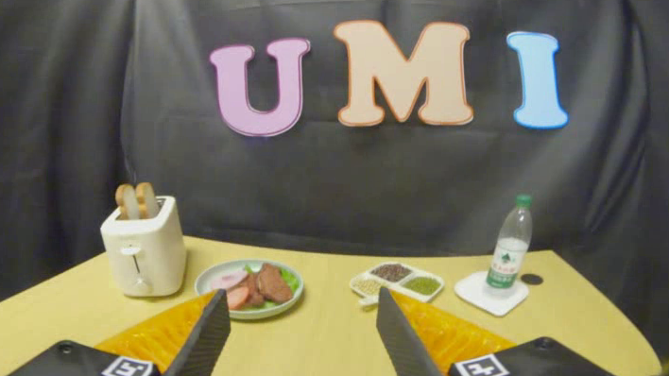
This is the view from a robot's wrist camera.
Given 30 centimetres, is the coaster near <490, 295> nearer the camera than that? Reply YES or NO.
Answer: NO.
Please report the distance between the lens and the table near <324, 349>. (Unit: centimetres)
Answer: ~42.1 centimetres.
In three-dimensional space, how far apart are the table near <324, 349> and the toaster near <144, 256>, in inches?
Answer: ~14.2 inches.
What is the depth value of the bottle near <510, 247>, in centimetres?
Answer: ~49.4 centimetres.
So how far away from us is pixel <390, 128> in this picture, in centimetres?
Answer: ~76.9 centimetres.
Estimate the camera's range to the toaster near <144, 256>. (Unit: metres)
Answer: ~0.473 metres.
